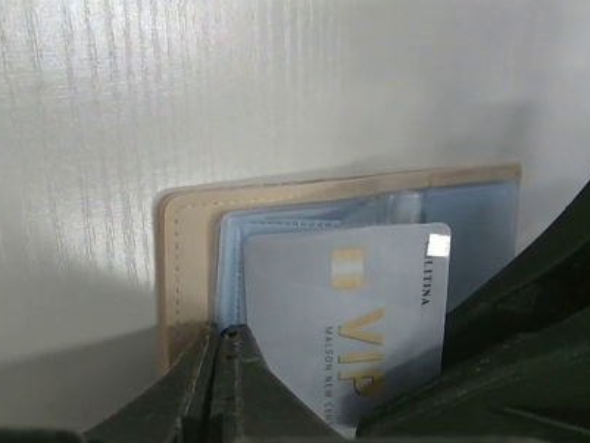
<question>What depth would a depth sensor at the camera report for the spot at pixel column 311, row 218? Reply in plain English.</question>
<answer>The spot at pixel column 311, row 218 sits about 6.3 in away.</answer>
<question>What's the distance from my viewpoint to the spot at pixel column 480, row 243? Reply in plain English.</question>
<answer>It's 8.4 in away.</answer>
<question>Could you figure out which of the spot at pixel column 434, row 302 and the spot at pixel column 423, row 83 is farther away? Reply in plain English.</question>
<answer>Farther: the spot at pixel column 423, row 83</answer>
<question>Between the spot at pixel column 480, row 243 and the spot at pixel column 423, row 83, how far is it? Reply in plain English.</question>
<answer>The distance is about 2.5 in.</answer>
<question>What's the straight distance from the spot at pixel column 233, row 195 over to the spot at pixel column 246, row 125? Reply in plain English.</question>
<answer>~0.7 in</answer>
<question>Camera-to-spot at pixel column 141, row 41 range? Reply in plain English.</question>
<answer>That's 4.9 in.</answer>
